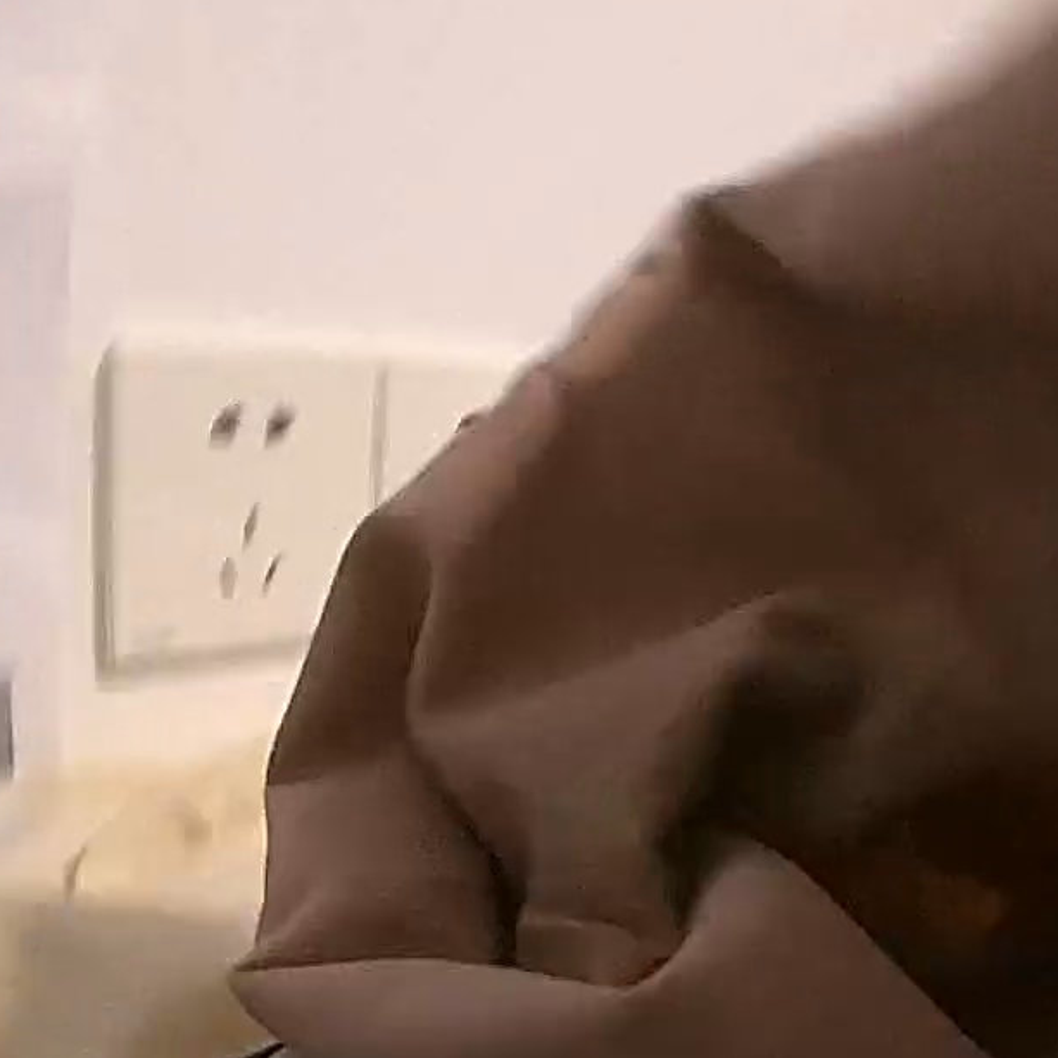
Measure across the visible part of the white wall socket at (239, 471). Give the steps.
Actual size ≈ 8.5 cm
Opposite edges: (239, 344), (239, 656)
Size in pixels = 656 - 344 = 312 px
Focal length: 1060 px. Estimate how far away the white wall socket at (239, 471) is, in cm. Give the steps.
Distance = focal length · actual size / size in pixels = 1060 · 8.5 / 312 = 28.9 cm
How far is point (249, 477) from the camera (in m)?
0.278
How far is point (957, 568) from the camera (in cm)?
8.6
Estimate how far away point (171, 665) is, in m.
0.276
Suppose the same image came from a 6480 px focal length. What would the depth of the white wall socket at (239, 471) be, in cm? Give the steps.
Distance = focal length · actual size / size in pixels = 6480 · 8.5 / 312 = 176.5 cm
